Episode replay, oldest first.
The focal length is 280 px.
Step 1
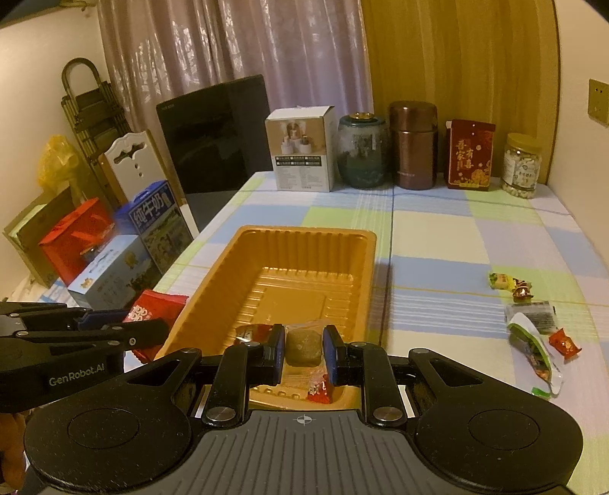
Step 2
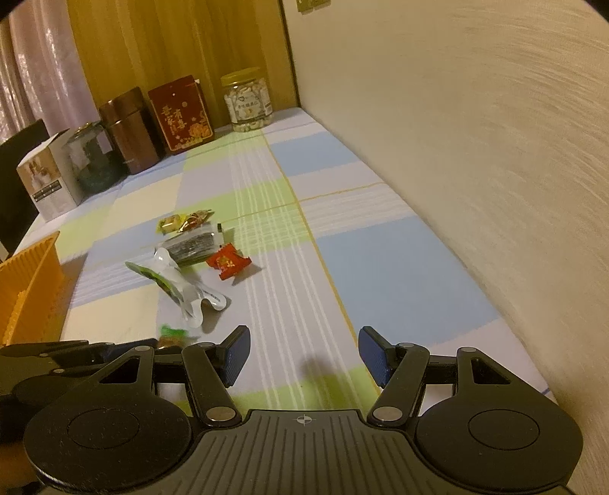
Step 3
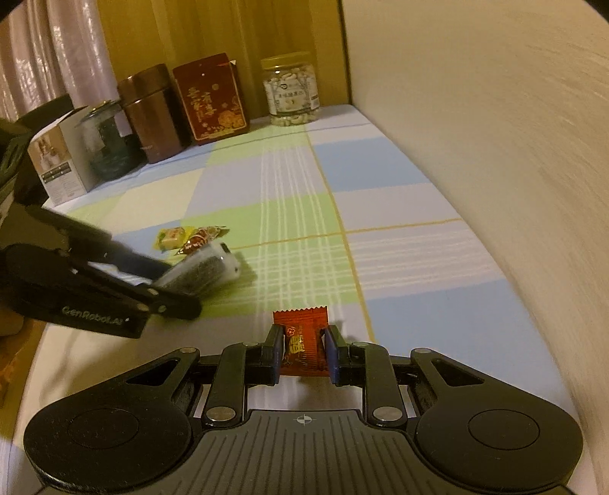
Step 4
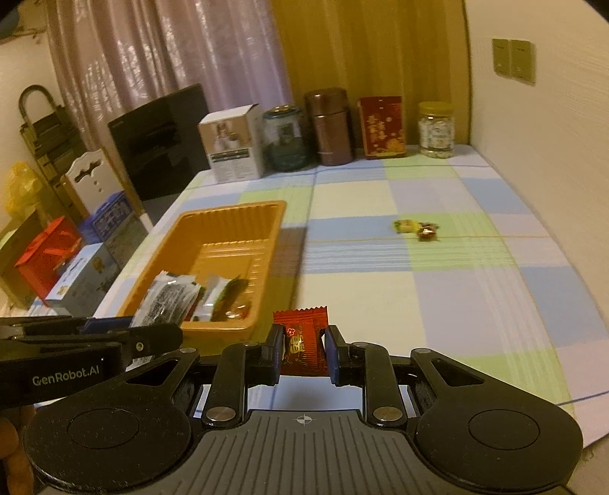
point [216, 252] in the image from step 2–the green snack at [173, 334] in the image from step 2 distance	10.3 cm
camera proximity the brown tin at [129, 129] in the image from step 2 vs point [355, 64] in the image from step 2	point [355, 64] in the image from step 2
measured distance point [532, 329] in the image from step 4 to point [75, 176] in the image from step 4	173.8 cm
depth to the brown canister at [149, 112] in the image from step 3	43.2 cm
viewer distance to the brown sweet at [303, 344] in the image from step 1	12.5 cm
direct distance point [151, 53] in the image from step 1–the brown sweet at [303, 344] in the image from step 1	209.0 cm
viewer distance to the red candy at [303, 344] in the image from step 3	13.8 cm
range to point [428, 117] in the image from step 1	50.4 cm
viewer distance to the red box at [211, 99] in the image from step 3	44.3 cm
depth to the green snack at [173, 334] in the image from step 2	22.2 cm
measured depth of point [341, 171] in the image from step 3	33.3 cm
